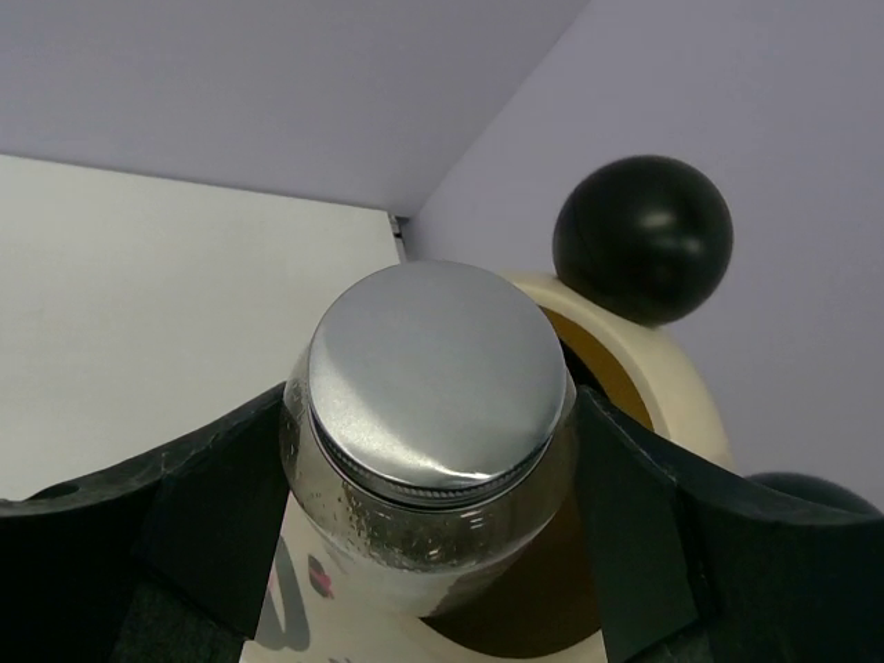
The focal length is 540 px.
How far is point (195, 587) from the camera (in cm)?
8.8
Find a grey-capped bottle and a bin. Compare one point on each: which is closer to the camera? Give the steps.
Grey-capped bottle: pixel (431, 380), depth ≈ 10.5 cm
Bin: pixel (684, 394), depth ≈ 21.6 cm
Depths: 10.5 < 21.6
Answer: grey-capped bottle
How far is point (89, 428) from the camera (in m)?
0.39
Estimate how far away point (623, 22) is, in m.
0.45
